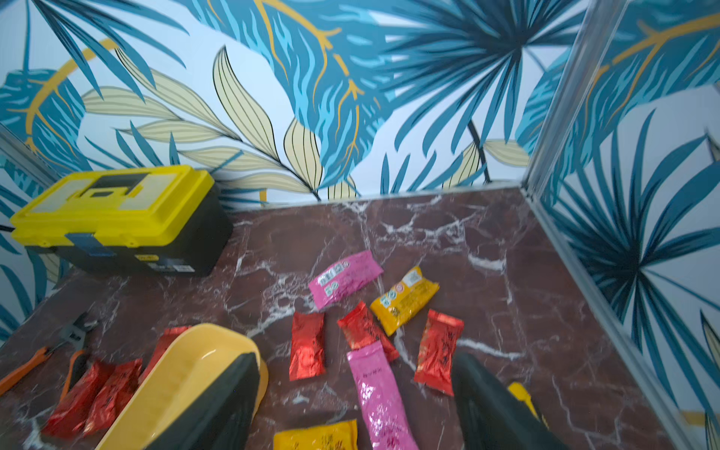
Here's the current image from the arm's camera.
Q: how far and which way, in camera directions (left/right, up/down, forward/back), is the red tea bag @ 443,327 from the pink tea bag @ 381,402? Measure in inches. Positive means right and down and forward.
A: [+3.4, -2.8, +1.3]
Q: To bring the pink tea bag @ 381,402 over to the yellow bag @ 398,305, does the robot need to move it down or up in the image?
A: up
